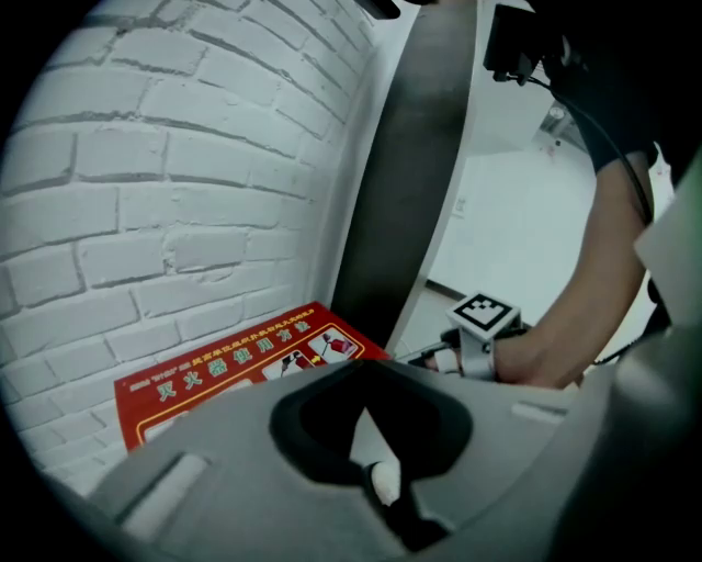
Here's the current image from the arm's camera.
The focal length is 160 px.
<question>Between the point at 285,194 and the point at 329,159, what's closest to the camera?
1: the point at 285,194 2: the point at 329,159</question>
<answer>1</answer>
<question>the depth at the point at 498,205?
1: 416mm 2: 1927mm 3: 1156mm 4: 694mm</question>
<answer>2</answer>
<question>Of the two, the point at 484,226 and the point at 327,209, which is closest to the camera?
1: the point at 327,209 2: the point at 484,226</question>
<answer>1</answer>
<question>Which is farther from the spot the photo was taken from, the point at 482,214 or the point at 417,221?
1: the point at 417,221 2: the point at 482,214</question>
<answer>2</answer>
